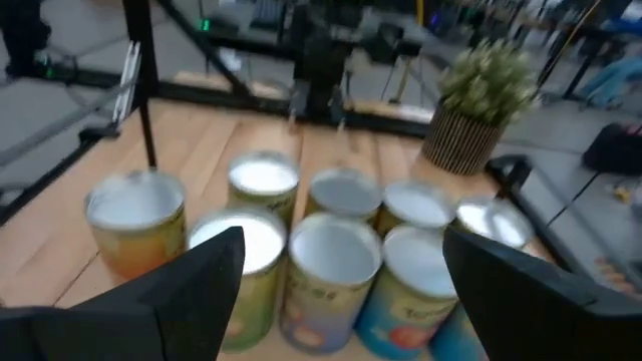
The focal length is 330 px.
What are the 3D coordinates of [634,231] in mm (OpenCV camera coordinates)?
(2129, 330, 2172)

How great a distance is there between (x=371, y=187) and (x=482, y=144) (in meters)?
0.393

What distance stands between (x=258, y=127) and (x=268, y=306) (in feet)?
1.619

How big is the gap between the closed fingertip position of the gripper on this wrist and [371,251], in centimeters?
13.8

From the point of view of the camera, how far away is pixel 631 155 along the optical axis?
8.623ft

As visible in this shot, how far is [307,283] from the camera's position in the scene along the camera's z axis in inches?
8.62

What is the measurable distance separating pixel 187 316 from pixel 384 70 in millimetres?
474

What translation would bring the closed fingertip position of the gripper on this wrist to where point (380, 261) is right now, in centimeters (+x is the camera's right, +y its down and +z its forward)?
(3.3, 3.8, 12.4)

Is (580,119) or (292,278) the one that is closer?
(292,278)

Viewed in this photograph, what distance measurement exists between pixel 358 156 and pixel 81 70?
622 mm

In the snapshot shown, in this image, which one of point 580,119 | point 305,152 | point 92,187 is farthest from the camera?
point 580,119

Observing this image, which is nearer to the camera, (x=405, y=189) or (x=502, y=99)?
(x=405, y=189)

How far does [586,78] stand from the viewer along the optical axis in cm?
394.2

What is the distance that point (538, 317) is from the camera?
0.068 meters

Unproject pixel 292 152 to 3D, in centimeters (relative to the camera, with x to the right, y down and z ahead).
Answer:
(-5.1, -5.5, 61.3)

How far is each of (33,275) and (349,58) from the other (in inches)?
18.54

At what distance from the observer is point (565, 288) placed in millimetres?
64

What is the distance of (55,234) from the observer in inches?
14.32

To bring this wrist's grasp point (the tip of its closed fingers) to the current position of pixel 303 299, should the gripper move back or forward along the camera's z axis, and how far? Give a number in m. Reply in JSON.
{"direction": "forward", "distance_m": 0.120}

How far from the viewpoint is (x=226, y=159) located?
55.5cm

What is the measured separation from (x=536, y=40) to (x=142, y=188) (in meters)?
5.027

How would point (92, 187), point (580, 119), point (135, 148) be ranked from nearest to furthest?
point (92, 187) → point (135, 148) → point (580, 119)

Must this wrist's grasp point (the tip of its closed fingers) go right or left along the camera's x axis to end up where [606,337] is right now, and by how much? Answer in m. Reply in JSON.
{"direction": "right", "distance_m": 0.038}

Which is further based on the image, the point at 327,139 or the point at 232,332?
the point at 327,139

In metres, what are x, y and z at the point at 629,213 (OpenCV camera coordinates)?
(2.267, 0.225, 2.349)

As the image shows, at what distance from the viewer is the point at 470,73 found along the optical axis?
0.552 meters

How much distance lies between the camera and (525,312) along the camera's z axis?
0.233ft
